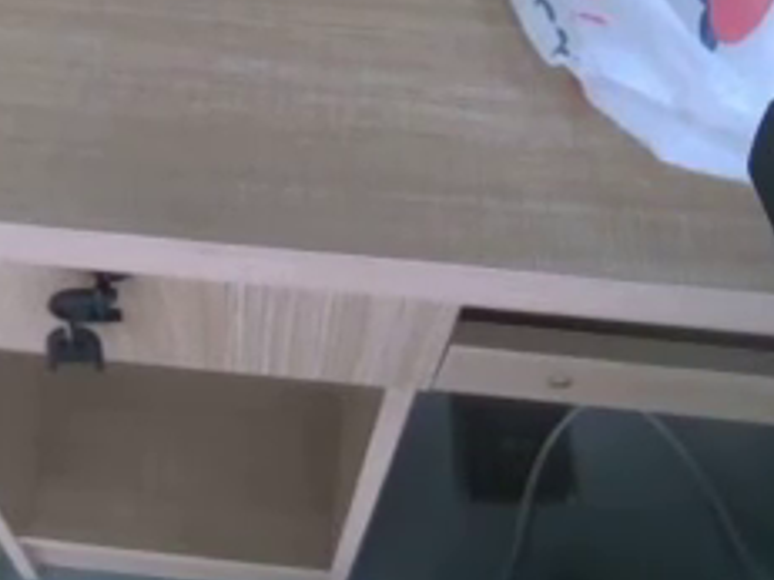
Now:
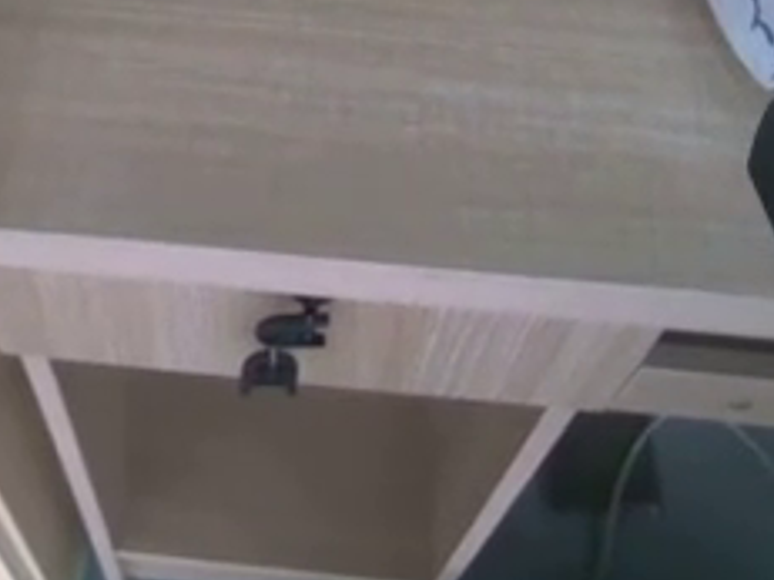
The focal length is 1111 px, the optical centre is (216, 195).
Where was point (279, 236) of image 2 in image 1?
[55, 209]
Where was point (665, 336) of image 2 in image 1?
[463, 313]
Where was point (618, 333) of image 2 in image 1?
[416, 310]
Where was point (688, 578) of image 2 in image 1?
[598, 566]
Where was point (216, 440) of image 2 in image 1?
[123, 428]
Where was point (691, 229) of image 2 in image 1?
[466, 203]
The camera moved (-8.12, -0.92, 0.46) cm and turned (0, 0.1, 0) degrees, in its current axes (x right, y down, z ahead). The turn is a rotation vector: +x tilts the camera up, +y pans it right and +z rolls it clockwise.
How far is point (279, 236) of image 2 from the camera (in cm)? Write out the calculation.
Same point in image 1: (55, 209)
Lens distortion: small
Corrected for the turn = (55, 209) rotated by (0, -0.1, 0) degrees = (53, 209)
Disparity in x = 53 - 279 = -226 px
Pixels from centre = 53 - 216 = -163 px
Depth = (focal length × move right - pixels from centre × move ahead) / disparity = (1111 × (-8.12) - (-163) × 0.46) / (-226) = (-9021.32 - (-74.98)) / (-226) = -8946.34 / (-226) = 39.6 cm
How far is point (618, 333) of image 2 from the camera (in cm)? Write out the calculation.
Same point in image 1: (416, 310)
Lens distortion: small
Corrected for the turn = (416, 310) rotated by (0, -0.1, 0) degrees = (414, 310)
Disparity in x = 414 - 618 = -204 px
Pixels from centre = 414 - 216 = 198 px
Depth = (focal length × move right - pixels from centre × move ahead) / disparity = (1111 × (-8.12) - 198 × 0.46) / (-204) = (-9021.32 - 91.08) / (-204) = -9112.4 / (-204) = 44.7 cm
